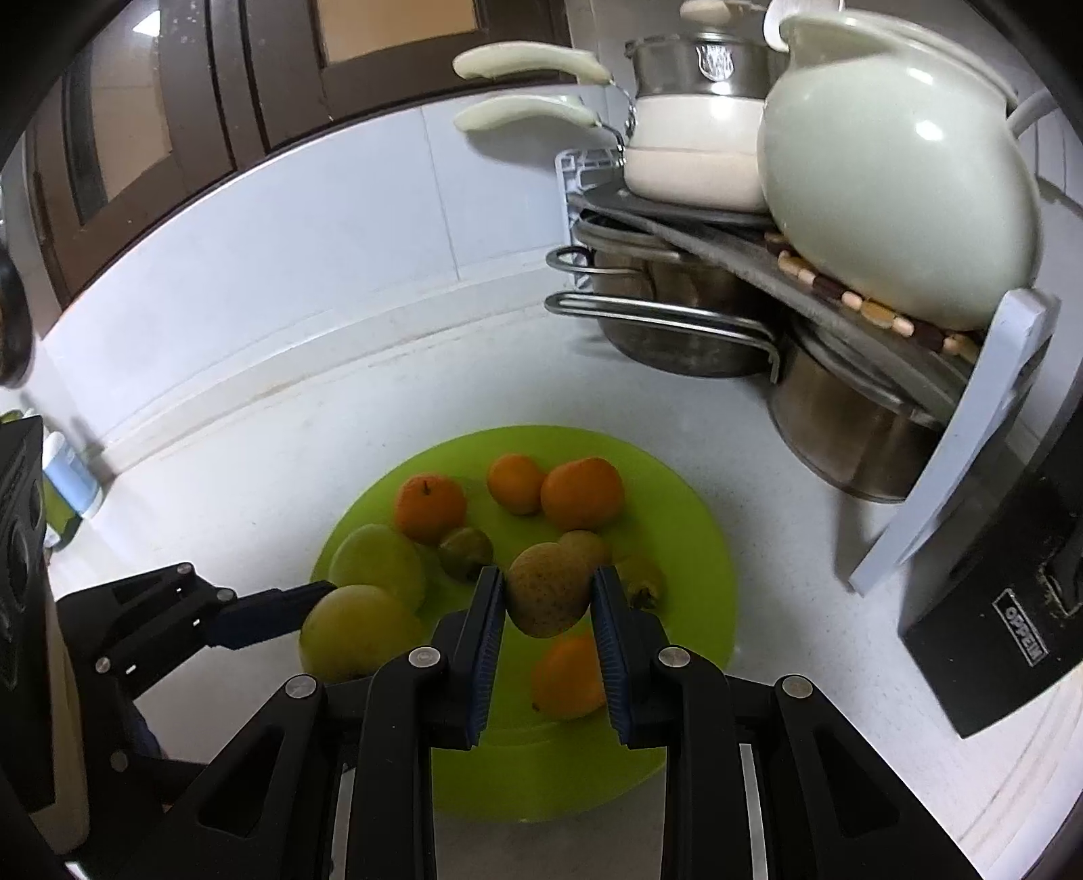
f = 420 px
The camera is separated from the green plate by 134 mm.
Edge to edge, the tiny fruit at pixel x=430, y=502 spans 39 mm.
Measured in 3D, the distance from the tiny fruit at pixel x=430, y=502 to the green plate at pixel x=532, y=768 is 136 mm.
